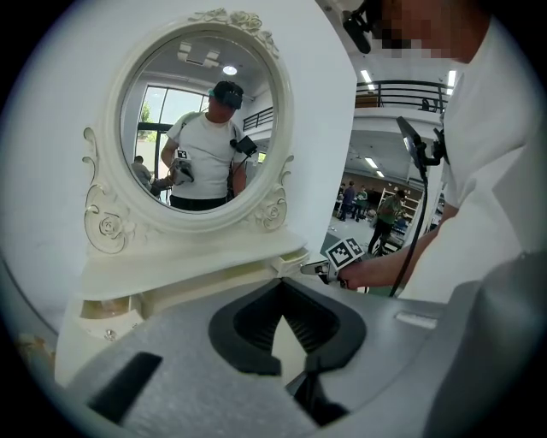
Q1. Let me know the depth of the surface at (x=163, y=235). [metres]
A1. 0.28m

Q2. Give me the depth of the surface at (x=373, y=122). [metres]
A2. 1.89m

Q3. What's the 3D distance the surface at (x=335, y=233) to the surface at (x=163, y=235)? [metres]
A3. 4.04m

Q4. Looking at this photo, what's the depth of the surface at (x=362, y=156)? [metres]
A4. 4.02m

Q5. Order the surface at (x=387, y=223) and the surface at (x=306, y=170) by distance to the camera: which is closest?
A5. the surface at (x=306, y=170)

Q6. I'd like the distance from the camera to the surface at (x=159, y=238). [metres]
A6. 0.28m

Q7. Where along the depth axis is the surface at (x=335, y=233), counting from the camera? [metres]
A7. 3.70m

